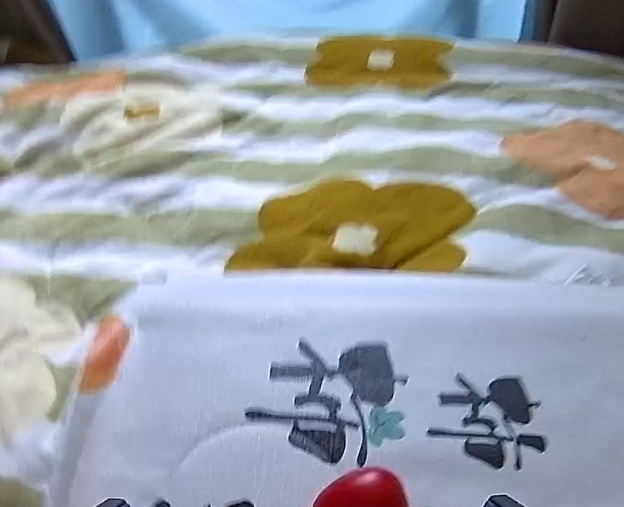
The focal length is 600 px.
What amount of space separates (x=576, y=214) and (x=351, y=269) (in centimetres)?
29.8

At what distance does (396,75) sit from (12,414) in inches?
32.95

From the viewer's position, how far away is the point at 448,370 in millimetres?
271

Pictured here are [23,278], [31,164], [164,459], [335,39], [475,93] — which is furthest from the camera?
[335,39]

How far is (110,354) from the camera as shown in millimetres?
280

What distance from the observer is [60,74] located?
111.7 centimetres

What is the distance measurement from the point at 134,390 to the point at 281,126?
70.4cm

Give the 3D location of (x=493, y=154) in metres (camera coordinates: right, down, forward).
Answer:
(0.250, -0.145, 0.807)

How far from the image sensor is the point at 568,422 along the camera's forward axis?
243mm

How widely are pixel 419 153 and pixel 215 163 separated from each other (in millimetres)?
281

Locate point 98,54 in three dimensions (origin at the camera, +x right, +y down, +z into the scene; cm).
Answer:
(-56.3, -55.9, 149.3)

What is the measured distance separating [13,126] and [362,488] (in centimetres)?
94.7

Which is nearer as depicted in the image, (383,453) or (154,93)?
(383,453)

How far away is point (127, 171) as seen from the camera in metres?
0.828

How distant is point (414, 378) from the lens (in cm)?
26.8

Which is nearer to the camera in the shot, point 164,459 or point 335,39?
point 164,459

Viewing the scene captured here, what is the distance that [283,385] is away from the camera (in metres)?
0.266

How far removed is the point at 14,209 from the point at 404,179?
541 millimetres

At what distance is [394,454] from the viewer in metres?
0.235

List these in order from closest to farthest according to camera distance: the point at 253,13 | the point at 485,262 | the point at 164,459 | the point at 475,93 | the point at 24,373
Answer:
1. the point at 164,459
2. the point at 24,373
3. the point at 485,262
4. the point at 475,93
5. the point at 253,13

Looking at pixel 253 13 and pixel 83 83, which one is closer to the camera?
pixel 83 83

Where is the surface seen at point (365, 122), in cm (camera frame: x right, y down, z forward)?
(8.1, -20.1, 89.9)

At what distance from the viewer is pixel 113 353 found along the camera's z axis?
282mm
